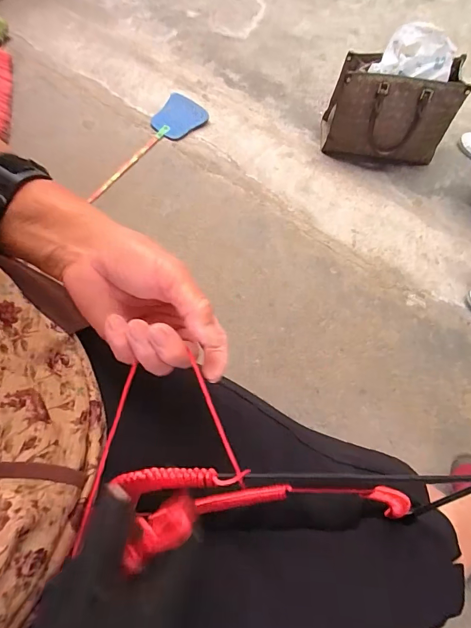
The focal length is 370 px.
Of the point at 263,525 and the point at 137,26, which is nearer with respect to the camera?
the point at 263,525

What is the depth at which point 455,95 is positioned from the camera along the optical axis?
80.0 cm

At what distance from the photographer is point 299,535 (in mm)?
371

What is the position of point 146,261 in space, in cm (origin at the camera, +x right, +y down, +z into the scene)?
(-5.9, -3.6, 25.2)

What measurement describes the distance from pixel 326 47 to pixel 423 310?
968 millimetres

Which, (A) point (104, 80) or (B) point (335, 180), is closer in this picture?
(B) point (335, 180)

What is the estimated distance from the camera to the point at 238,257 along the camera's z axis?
0.905 metres

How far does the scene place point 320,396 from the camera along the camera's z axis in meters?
0.784

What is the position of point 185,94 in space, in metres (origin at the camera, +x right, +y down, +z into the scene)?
(-0.149, -0.671, 1.101)

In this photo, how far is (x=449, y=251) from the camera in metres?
0.891

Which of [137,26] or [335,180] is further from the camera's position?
[137,26]

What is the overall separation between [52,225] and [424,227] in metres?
0.920

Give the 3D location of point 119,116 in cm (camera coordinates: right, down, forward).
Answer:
(-33.0, -57.4, 105.7)

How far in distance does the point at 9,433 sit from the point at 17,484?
0.094 feet

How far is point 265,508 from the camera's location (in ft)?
1.264

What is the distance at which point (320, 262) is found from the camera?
2.881ft

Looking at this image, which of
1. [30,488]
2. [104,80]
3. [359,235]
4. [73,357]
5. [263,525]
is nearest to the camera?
[30,488]

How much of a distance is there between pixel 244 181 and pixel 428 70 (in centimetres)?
49.3

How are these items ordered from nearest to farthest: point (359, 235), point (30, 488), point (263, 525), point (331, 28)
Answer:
point (30, 488) < point (263, 525) < point (359, 235) < point (331, 28)

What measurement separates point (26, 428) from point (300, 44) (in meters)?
1.418

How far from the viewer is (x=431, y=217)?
93.9 centimetres

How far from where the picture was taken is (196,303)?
249 millimetres

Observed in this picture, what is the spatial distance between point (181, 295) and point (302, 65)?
1252 millimetres
